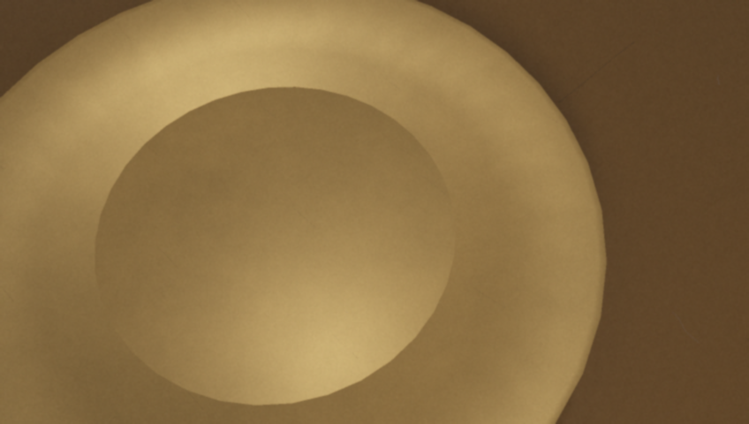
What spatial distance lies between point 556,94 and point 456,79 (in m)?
0.056

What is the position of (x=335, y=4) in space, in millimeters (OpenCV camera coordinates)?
(-20, -105, 292)

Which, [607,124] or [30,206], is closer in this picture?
[30,206]

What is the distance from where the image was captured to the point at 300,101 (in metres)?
0.280

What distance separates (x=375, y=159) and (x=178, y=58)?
10.9cm

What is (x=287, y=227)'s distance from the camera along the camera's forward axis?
0.806 ft

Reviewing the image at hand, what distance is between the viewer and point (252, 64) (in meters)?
0.286

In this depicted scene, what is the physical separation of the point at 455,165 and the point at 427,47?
0.209ft

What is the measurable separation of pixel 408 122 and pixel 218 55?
0.100m

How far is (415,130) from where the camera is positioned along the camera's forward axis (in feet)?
0.893

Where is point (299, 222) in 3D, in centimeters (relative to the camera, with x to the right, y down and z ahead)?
(-3.2, 0.4, 24.7)

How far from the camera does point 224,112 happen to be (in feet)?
0.904

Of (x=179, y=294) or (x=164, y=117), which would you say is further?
(x=164, y=117)

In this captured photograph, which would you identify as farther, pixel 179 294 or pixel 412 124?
pixel 412 124

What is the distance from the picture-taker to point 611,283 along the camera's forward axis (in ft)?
0.791

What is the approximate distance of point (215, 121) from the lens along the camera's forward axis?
0.895 feet

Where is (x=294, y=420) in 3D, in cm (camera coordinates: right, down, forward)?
(-2.8, 7.4, 20.5)

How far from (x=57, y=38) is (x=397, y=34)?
0.584 ft

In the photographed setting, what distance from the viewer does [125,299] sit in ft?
0.748

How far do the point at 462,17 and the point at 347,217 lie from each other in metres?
0.143

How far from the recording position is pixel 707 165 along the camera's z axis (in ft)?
0.894
